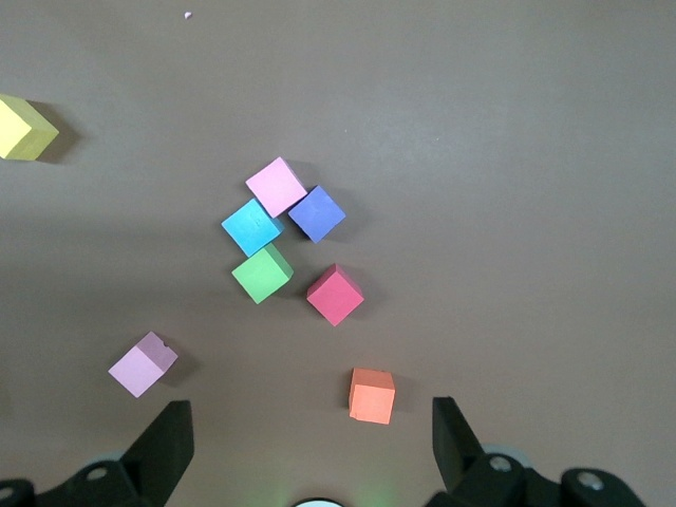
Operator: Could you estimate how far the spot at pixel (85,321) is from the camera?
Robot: The spot at pixel (85,321) has a depth from the camera of 64.9 centimetres.
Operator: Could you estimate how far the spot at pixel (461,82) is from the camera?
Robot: The spot at pixel (461,82) has a depth from the camera of 59.4 centimetres.
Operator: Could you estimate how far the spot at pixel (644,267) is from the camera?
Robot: The spot at pixel (644,267) has a depth from the camera of 65.0 centimetres.
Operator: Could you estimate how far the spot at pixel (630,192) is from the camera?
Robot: The spot at pixel (630,192) has a depth from the camera of 62.8 centimetres.
